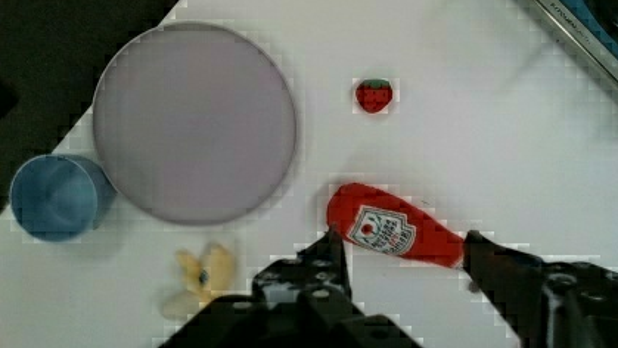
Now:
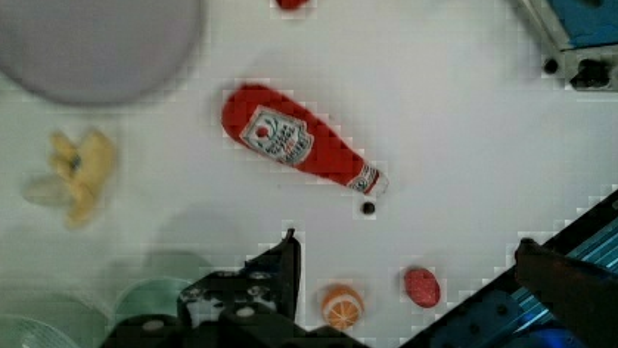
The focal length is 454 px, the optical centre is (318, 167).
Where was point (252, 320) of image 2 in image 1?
on the gripper
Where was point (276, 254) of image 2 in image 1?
on the gripper
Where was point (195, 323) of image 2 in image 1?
on the gripper
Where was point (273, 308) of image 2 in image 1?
on the gripper
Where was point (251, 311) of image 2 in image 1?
on the gripper
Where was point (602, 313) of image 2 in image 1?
on the gripper
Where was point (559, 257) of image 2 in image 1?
on the gripper
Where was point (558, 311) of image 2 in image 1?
on the gripper
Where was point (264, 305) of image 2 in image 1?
on the gripper
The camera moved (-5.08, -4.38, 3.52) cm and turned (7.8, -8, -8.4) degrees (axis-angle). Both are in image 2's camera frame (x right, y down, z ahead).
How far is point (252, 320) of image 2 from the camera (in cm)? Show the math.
Match in image 1: it moves with the camera, so can't triangulate
Depth by eye ≈ 9.8 cm
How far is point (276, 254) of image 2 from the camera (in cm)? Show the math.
Match in image 1: it moves with the camera, so can't triangulate
Depth by eye ≈ 13.8 cm
